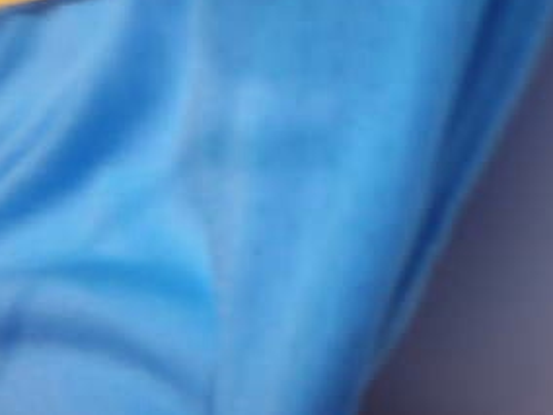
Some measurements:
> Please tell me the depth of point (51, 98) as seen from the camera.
0.217 m.
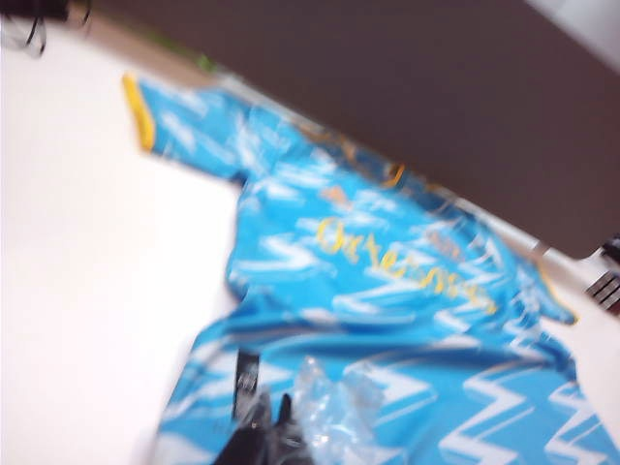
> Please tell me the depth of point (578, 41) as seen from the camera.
0.651 m.
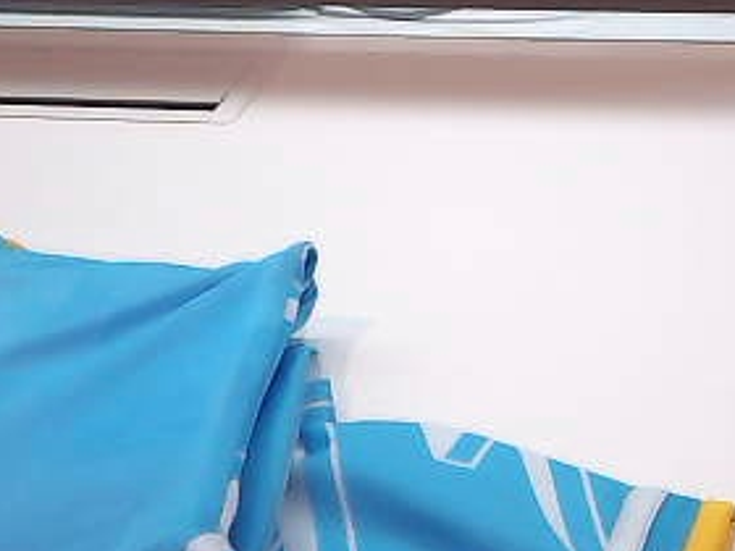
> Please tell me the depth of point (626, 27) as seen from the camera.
0.747 m.
